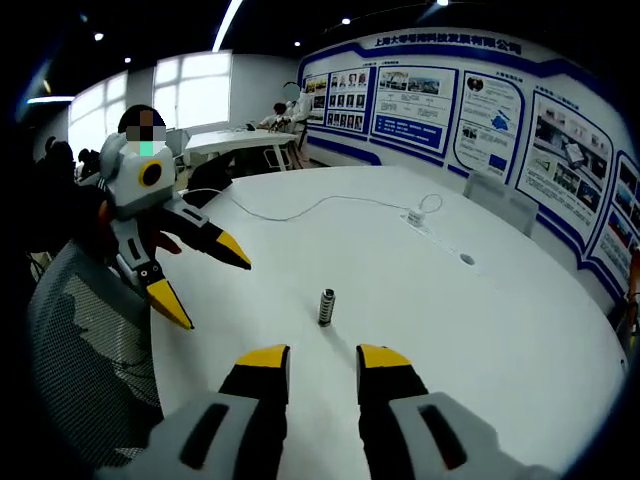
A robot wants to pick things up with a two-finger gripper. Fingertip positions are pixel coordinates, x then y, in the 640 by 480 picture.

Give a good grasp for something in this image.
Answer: [[300, 311], [351, 308]]

